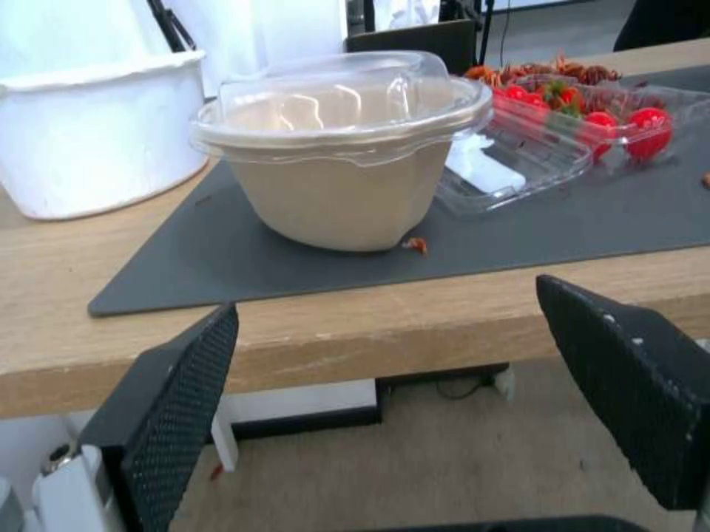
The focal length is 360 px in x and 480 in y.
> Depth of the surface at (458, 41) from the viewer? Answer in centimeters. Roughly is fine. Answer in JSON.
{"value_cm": 64}
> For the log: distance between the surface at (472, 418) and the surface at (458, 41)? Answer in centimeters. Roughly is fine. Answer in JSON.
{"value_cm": 82}
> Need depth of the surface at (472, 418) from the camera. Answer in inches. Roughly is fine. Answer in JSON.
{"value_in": 44}
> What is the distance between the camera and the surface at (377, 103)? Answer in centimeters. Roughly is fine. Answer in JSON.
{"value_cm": 25}
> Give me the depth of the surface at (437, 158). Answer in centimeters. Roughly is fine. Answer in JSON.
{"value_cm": 20}
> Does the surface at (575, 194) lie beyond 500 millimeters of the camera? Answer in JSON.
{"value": false}
